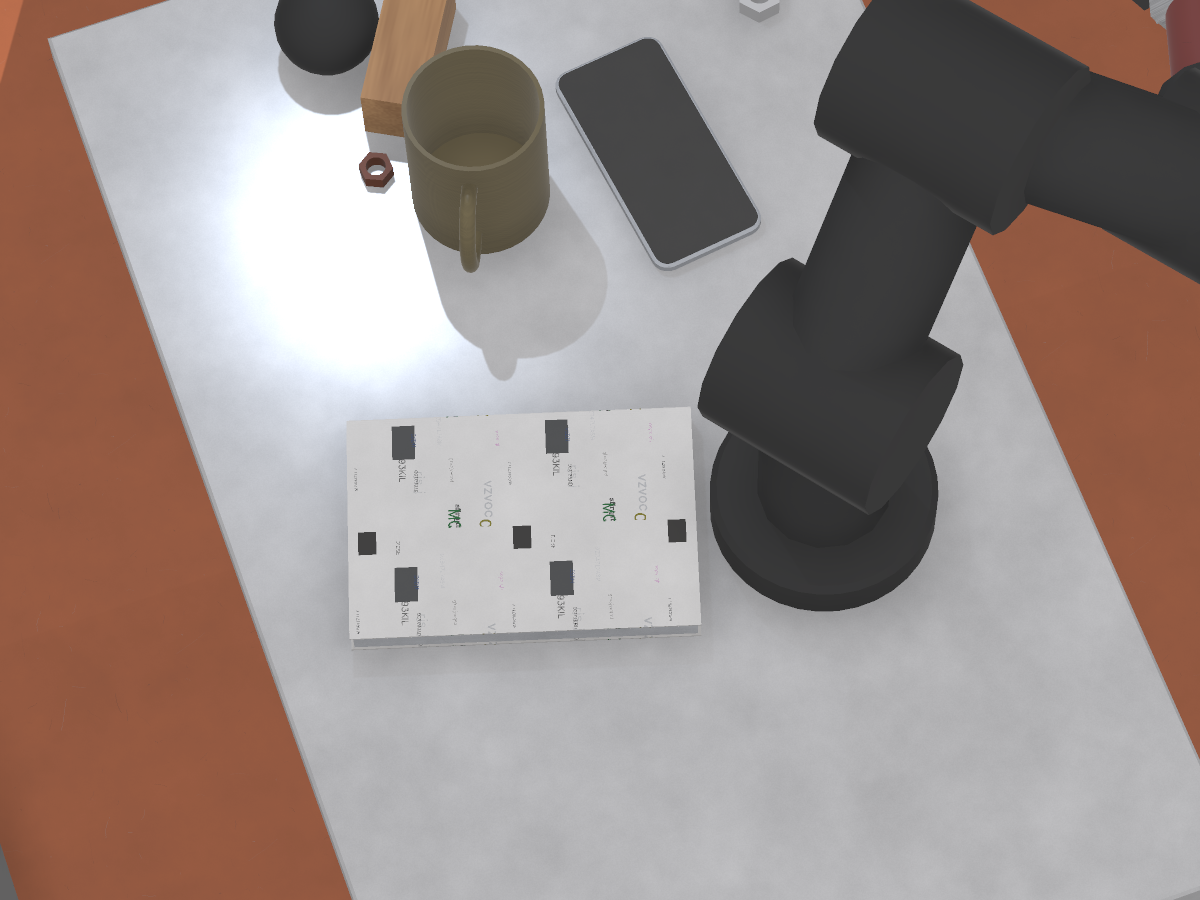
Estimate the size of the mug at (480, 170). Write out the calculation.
Physical size ≈ 13.6 cm
Opposite edges: (465, 46), (490, 252)
Size in the image = √((490 - 465)² + (252 - 46)²) = 208 px
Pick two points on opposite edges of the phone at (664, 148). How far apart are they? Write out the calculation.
Physical size ≈ 7.5 cm
Opposite edges: (607, 182), (708, 124)
Size in the image = √((708 - 607)² + (182 - 124)²) = 116 px
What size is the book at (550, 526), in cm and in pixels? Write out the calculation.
Physical size ≈ 21.1 cm
Opposite edges: (348, 535), (695, 521)
Size in the image = √((695 - 348)² + (535 - 521)²) = 347 px
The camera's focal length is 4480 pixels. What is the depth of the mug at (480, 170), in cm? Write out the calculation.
Depth = focal length · physical size / size in the image = 4480 · 13.6 / 208 = 292.9 cm
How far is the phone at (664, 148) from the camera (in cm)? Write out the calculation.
Depth = focal length · physical size / size in the image = 4480 · 7.5 / 116 = 289.7 cm
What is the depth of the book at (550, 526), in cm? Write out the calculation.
Depth = focal length · physical size / size in the image = 4480 · 21.1 / 347 = 272.4 cm
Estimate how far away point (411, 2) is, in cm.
284.4
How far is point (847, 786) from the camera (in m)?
2.669
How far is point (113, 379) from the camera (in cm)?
351.7
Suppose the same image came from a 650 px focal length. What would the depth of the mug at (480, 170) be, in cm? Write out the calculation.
Depth = focal length · physical size / size in the image = 650 · 13.6 / 208 = 42.5 cm
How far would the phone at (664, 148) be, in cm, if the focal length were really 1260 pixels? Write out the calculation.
Depth = focal length · physical size / size in the image = 1260 · 7.5 / 116 = 81.5 cm
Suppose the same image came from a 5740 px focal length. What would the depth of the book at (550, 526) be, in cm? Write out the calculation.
Depth = focal length · physical size / size in the image = 5740 · 21.1 / 347 = 349.0 cm
